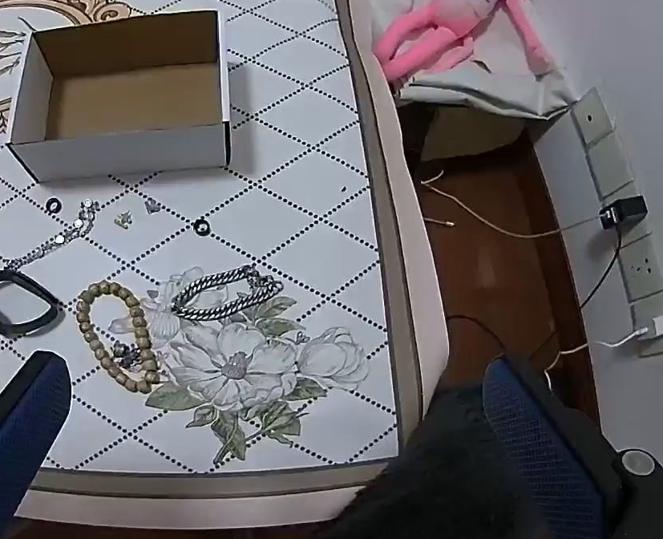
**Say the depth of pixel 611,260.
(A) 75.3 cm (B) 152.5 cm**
A

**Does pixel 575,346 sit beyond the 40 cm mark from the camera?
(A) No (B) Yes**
B

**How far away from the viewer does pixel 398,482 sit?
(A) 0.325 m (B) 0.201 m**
A

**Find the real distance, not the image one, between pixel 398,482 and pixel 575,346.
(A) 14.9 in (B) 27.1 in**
B

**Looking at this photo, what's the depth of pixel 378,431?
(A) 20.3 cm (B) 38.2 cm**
B

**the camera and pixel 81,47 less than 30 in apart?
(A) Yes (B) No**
A

